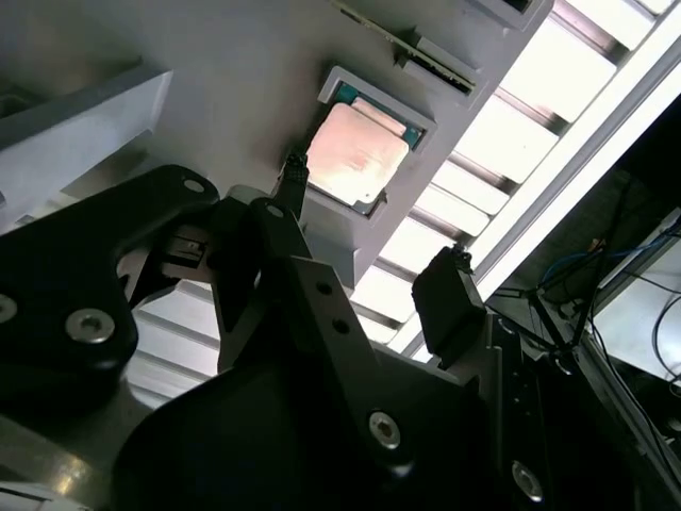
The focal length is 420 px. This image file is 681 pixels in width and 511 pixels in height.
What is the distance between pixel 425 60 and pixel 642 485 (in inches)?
6.24

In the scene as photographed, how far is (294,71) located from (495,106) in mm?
103

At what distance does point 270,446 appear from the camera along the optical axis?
0.202ft

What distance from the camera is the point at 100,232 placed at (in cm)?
7.8

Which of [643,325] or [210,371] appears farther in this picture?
[643,325]

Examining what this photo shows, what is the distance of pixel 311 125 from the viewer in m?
0.216

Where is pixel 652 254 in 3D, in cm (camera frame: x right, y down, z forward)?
(83.3, 0.4, 110.7)

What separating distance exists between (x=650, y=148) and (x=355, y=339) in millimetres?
1239

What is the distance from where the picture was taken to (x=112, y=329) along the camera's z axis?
0.063m

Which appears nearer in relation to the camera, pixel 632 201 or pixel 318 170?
pixel 318 170

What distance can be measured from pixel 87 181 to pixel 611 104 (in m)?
0.283

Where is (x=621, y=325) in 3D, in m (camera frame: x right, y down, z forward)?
(0.841, 0.213, 1.240)

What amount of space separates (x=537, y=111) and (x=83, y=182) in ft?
0.819

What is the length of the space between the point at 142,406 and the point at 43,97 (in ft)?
0.703

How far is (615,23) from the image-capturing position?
0.195m

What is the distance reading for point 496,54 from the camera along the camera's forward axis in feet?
0.641

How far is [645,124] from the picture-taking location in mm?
219

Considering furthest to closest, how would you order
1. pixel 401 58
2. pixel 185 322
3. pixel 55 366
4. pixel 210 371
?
pixel 210 371 > pixel 185 322 > pixel 401 58 > pixel 55 366

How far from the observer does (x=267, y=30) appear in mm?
193

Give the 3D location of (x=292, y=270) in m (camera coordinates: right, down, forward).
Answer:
(-0.010, 0.004, 0.088)

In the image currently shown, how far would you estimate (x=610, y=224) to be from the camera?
3.982 feet

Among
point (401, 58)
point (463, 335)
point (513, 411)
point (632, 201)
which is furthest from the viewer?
point (632, 201)

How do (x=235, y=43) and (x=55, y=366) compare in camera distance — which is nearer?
(x=55, y=366)
